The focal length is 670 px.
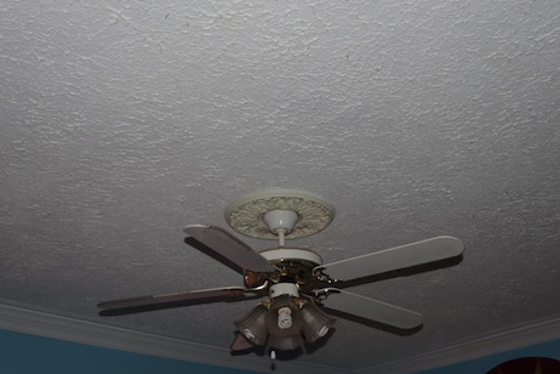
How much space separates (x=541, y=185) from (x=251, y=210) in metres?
1.09

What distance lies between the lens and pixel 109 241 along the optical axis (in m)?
2.86

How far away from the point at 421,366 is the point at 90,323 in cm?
235

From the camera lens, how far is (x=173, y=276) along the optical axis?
3.22 m

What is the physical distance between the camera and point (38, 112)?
79.8 inches

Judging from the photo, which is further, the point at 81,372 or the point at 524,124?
the point at 81,372

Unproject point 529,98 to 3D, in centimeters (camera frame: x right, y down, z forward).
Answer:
(75, -26, 204)

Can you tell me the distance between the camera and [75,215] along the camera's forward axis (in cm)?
264

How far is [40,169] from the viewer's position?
7.60 feet

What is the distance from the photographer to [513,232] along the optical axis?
289cm

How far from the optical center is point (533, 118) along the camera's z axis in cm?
214

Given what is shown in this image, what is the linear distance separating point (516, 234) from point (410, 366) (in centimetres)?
219

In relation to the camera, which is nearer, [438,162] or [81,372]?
[438,162]

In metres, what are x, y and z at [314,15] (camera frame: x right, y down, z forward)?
(0.08, -0.42, 1.67)

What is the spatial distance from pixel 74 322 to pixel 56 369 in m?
0.27

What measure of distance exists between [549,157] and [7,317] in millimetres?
2796

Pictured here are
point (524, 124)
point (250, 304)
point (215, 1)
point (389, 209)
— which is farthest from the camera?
point (250, 304)

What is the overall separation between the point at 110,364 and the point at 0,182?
184 centimetres

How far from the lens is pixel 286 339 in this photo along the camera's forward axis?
225 cm

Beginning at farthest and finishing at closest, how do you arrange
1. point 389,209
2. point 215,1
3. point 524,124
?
point 389,209, point 524,124, point 215,1

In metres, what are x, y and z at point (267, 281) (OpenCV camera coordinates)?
(-0.04, 0.32, 2.25)

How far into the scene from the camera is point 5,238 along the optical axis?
2.82 meters

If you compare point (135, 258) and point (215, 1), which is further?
point (135, 258)
